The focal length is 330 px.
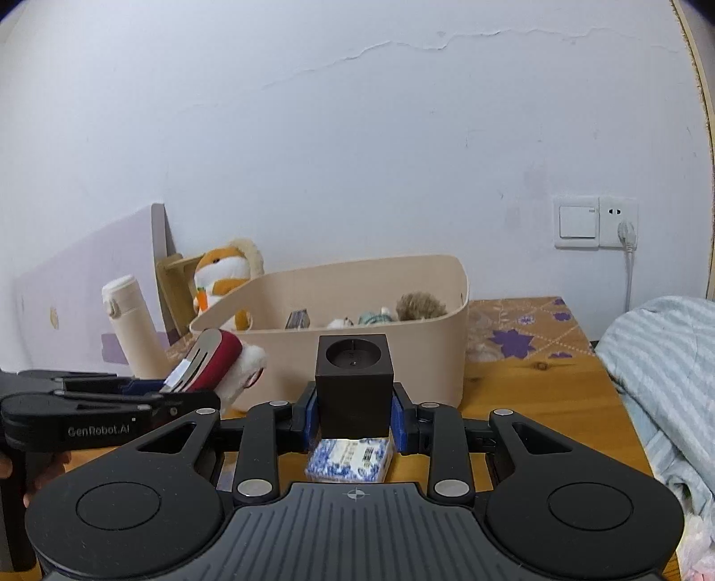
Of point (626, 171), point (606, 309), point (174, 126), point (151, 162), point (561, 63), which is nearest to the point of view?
point (561, 63)

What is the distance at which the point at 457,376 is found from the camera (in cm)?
28.7

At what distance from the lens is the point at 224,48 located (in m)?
0.472

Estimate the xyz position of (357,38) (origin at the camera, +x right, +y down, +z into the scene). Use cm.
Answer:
(0.3, -46.4, 42.1)

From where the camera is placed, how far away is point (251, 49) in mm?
465

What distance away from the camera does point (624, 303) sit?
18.65 inches

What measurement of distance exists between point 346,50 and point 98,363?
108.8 centimetres

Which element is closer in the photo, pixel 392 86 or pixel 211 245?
pixel 392 86

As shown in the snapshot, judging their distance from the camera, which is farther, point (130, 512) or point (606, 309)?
point (606, 309)

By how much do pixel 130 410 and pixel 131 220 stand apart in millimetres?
727

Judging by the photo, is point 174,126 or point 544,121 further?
point 174,126

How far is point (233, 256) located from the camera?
51.4 cm

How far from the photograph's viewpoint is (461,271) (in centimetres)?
35.8

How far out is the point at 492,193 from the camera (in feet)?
1.579

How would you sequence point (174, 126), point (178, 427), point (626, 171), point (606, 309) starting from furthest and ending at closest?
1. point (174, 126)
2. point (606, 309)
3. point (626, 171)
4. point (178, 427)

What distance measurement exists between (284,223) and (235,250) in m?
0.119

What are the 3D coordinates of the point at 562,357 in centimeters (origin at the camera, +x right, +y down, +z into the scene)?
(25.8, 5.4, 35.7)

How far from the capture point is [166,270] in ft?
2.103

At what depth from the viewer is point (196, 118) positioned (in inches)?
21.74

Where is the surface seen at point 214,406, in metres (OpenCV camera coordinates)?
(-0.093, 0.061, 0.201)

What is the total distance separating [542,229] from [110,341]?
3.542 ft

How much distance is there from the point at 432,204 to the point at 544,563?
0.538 meters

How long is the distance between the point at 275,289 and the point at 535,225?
0.431 meters
